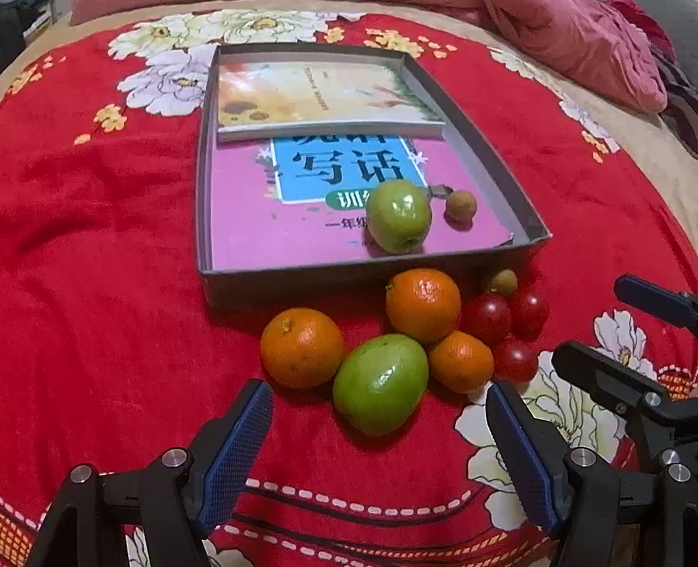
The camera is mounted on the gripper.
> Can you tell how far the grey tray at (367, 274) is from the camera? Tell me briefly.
Roughly 7.5 inches.
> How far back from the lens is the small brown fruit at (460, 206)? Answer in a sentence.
It's about 9.5 inches away.
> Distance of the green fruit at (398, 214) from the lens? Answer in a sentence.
Its depth is about 7.9 inches.
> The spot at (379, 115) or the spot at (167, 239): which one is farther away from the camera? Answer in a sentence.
The farther one is the spot at (379, 115).
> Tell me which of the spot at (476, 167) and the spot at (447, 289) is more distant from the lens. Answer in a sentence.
The spot at (476, 167) is deeper.
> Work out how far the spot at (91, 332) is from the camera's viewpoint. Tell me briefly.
Approximately 6.4 inches.
